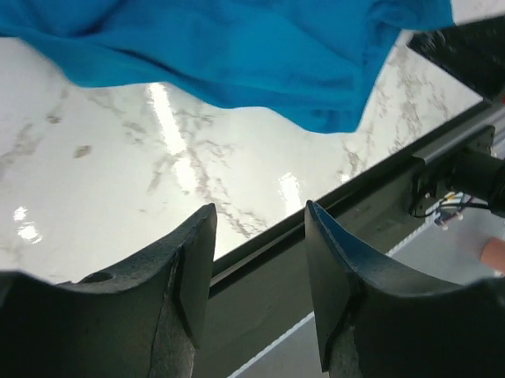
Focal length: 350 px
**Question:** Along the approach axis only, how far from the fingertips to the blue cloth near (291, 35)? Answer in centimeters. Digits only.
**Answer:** 12.4

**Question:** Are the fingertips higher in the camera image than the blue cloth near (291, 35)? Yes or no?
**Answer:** No.

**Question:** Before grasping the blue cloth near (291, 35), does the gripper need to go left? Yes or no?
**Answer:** No.

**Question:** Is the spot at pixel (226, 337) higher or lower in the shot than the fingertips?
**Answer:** Lower.

